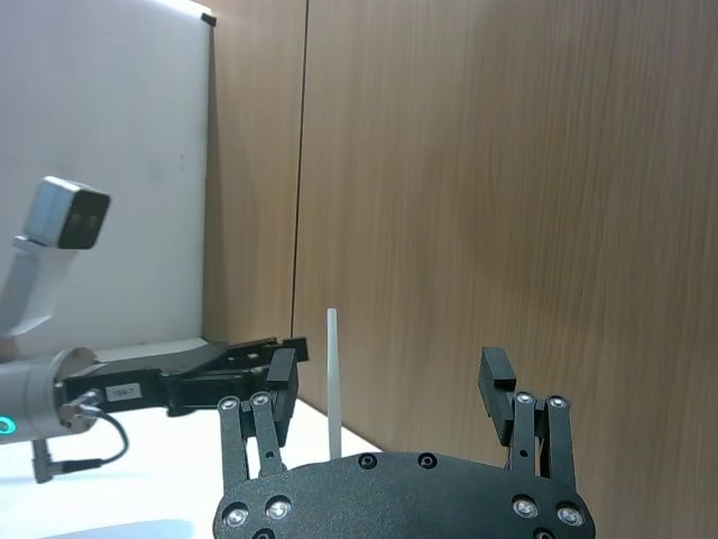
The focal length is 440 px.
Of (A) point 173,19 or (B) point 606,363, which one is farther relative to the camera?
(A) point 173,19

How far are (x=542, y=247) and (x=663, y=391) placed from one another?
0.442 ft

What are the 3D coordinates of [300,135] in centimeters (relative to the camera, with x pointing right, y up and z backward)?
(-8.4, 18.9, -62.8)

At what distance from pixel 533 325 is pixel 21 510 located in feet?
1.565

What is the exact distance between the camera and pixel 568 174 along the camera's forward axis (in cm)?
35.0

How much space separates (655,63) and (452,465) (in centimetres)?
32.7

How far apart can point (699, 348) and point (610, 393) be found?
2.75 inches

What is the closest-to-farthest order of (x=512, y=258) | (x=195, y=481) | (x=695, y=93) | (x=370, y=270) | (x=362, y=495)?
1. (x=362, y=495)
2. (x=695, y=93)
3. (x=512, y=258)
4. (x=195, y=481)
5. (x=370, y=270)

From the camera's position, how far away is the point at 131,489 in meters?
0.428

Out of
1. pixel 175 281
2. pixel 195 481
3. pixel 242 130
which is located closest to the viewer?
pixel 195 481

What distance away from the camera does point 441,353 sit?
45.7cm

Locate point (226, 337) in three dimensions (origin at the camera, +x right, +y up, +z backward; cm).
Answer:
(-25.5, -13.1, -84.7)

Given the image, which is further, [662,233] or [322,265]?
[322,265]

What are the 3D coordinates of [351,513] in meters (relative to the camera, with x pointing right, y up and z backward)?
(-0.002, -0.055, -0.099)

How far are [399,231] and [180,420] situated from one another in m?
0.377

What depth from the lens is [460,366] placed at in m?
0.440

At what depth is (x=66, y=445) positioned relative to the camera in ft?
1.627

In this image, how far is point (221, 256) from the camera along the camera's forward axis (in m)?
0.847

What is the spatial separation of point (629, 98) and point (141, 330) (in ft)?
2.804

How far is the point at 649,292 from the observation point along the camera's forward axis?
31.1 centimetres

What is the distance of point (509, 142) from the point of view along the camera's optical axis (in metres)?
0.387

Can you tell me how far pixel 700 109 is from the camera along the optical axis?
11.22 inches

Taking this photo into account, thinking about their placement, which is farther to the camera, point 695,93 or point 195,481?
point 195,481
